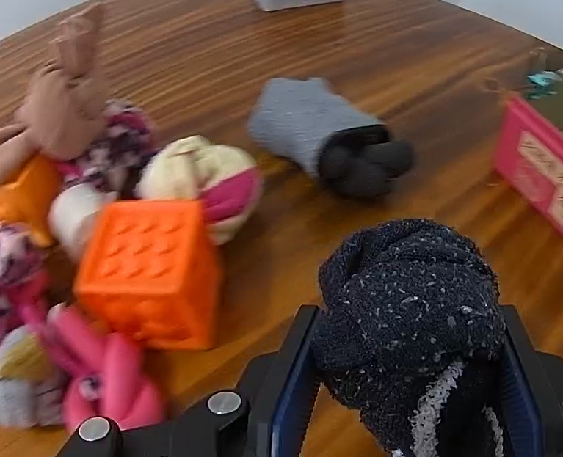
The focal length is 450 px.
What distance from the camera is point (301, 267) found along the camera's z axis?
24.9 centimetres

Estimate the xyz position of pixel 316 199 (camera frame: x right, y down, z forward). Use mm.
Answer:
(22, -18, 283)

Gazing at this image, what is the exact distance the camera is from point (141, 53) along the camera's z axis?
466mm

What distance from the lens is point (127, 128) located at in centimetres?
29.5

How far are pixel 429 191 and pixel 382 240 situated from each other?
17.6 cm

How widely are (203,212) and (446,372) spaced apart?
0.151 meters

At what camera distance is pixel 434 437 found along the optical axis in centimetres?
8.9

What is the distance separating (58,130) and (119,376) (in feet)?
0.466

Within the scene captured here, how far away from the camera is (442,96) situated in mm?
354

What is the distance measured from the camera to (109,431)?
0.253 ft

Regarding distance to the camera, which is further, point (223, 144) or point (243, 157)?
point (223, 144)

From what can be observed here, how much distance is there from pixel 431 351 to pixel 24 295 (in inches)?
8.43

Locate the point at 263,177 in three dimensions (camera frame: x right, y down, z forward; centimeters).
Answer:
(-1.3, -3.4, 30.3)

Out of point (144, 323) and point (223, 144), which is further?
point (223, 144)

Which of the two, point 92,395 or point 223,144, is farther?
point 223,144

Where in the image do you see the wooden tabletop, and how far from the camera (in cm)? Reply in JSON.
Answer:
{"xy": [362, 65], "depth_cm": 40.2}

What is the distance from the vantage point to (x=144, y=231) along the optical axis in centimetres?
20.7

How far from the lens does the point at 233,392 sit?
8.7 centimetres
